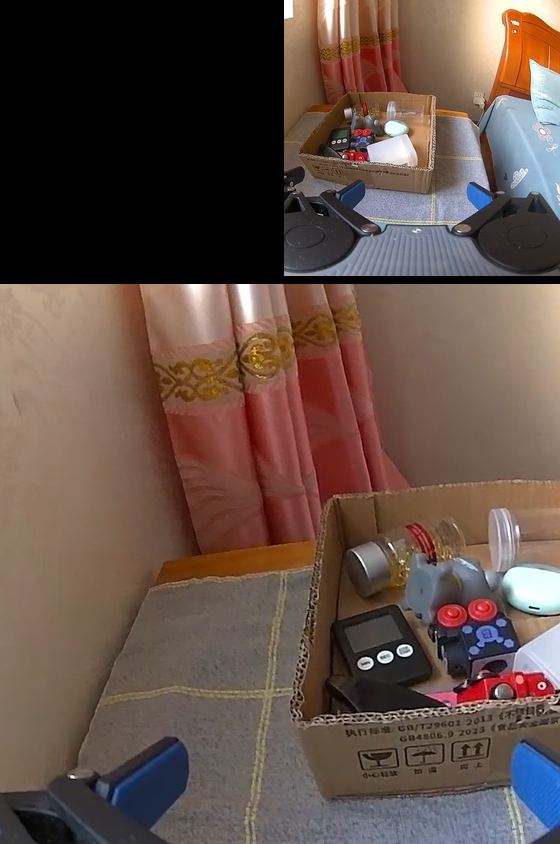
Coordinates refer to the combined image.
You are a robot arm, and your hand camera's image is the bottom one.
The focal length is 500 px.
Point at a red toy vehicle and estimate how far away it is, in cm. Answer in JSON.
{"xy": [511, 688], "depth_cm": 24.3}
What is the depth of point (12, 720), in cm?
27.2
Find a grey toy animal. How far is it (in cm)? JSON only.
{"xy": [440, 581], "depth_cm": 32.9}
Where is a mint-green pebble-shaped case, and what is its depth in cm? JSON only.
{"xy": [539, 591], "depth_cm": 35.2}
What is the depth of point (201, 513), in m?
0.59
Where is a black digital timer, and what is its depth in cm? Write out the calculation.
Pixel: (381, 646)
Endpoints: (340, 663), (418, 641)
Size in pixels = sqrt((418 - 340)**2 + (663 - 641)**2) = 81 px
True size ~ 5.6 cm
Depth = focal length * true size / size in pixels = 500 * 5.6 / 81 = 34.6 cm
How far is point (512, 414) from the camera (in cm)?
104.2
